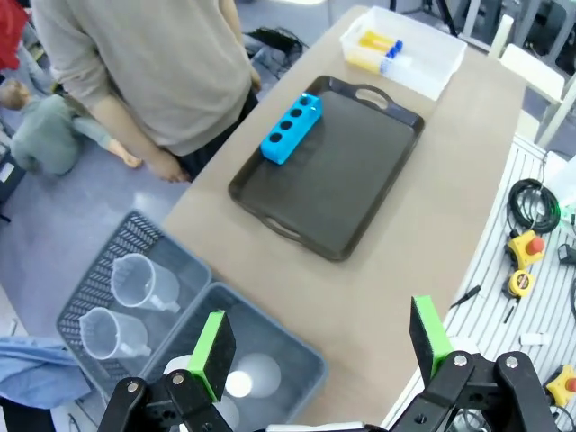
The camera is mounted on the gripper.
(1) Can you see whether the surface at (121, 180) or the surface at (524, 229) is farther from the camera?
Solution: Probably the surface at (121, 180).
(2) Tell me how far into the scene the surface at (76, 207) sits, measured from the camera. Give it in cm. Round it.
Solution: Roughly 189 cm.
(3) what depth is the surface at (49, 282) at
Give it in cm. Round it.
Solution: Somewhere near 172 cm.
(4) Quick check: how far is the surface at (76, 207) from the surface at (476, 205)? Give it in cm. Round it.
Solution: The distance is about 225 cm.
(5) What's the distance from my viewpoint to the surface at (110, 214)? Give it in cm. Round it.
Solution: 183 cm, roughly.
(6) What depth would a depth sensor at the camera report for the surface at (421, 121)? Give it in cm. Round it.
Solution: That's 67 cm.
